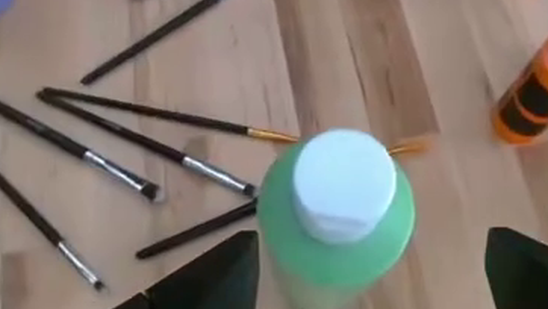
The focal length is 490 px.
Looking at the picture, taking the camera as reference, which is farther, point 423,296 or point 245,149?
point 245,149

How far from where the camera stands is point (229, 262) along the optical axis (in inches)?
3.43

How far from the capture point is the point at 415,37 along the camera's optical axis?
0.33 meters

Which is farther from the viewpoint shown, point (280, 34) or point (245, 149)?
point (280, 34)

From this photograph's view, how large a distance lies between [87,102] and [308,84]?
0.14 m

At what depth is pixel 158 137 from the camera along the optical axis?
0.31 meters

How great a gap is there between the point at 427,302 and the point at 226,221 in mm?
124

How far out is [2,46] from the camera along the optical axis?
0.34 metres

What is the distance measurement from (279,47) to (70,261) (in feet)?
0.59

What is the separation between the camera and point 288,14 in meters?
0.34

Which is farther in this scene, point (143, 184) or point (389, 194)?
point (143, 184)

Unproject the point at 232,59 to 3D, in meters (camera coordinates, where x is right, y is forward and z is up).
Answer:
(-0.026, 0.331, 0.062)

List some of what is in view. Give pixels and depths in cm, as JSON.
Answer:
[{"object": "white cap", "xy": [333, 217], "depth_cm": 12.7}]

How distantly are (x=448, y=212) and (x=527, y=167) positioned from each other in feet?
0.20

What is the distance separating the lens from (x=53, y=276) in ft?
0.94

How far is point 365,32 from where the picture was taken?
33.4cm

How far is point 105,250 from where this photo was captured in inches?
11.39

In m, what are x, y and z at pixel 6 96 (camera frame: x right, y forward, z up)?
(-0.165, 0.329, 0.036)
